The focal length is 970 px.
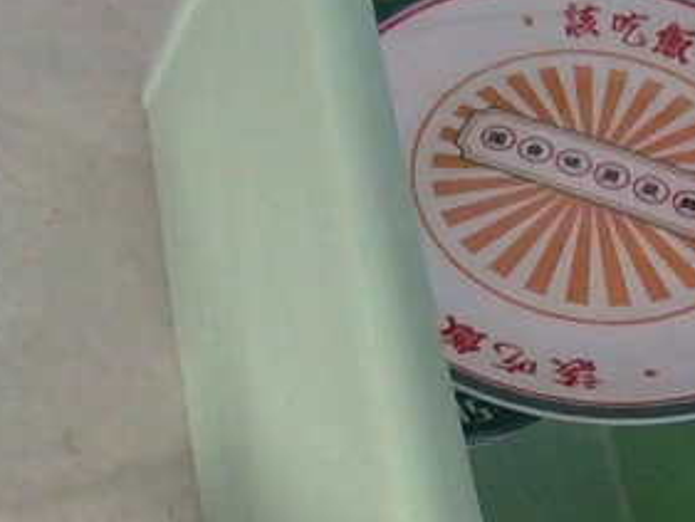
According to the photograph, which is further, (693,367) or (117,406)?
(117,406)

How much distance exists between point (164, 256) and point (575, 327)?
0.560 ft

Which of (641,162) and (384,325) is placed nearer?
(384,325)

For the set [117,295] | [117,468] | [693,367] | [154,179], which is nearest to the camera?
[693,367]

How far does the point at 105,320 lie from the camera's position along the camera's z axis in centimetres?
35.7

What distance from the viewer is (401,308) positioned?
0.186 m

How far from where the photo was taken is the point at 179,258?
359 mm

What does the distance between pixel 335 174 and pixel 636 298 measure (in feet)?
0.409

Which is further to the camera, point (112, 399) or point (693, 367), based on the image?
point (112, 399)

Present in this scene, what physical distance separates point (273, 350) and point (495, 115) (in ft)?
0.359

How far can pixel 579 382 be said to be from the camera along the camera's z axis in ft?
0.872

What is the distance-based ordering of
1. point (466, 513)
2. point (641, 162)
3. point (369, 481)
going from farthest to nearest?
point (641, 162)
point (369, 481)
point (466, 513)

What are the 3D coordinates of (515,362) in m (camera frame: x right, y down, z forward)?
(0.047, 0.029, 0.270)

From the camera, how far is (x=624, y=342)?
0.274 meters

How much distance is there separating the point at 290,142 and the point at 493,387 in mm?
86

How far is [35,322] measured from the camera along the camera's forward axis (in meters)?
0.344

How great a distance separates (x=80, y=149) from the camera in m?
0.380

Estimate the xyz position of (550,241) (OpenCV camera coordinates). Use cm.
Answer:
(6.1, -0.6, 29.3)

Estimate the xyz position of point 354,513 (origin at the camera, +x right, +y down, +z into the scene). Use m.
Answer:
(0.002, 0.058, 0.221)

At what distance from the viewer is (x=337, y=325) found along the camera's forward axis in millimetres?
224

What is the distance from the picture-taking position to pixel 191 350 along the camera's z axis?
34.9 centimetres

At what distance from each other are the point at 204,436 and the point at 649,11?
8.31 inches

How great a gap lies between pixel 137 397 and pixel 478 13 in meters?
0.180
